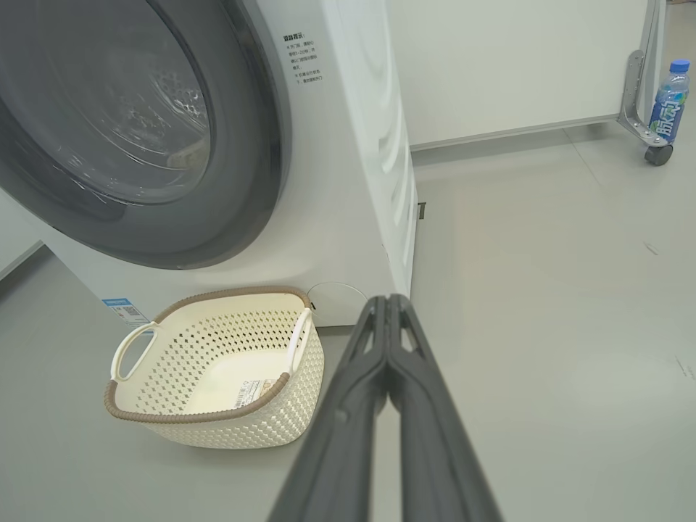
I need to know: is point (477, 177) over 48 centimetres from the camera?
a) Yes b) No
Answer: a) Yes
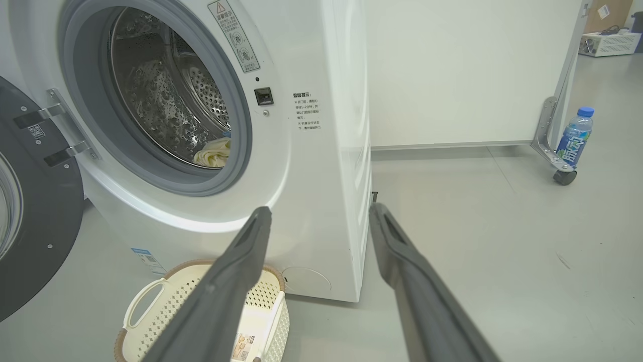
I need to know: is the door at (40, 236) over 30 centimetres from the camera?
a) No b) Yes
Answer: b) Yes
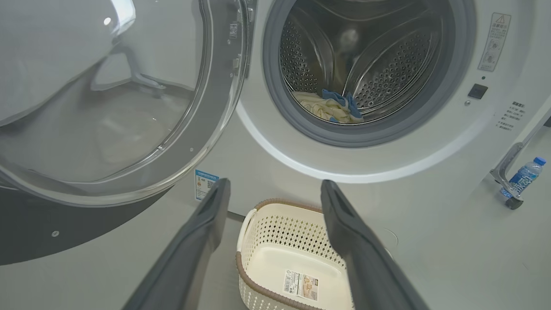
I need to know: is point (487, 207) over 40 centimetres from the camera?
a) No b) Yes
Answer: b) Yes
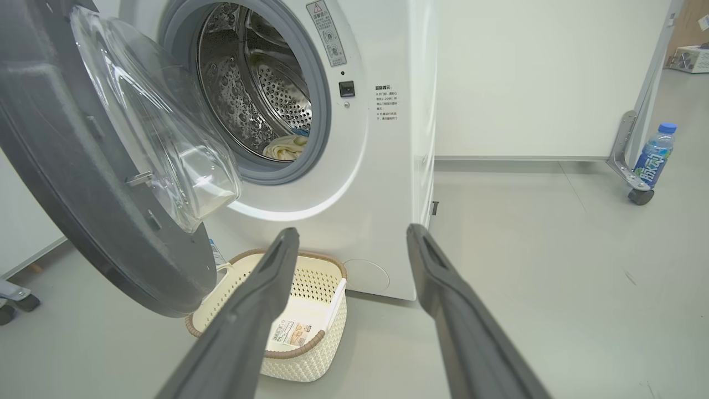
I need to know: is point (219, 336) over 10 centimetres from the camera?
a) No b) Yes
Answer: a) No
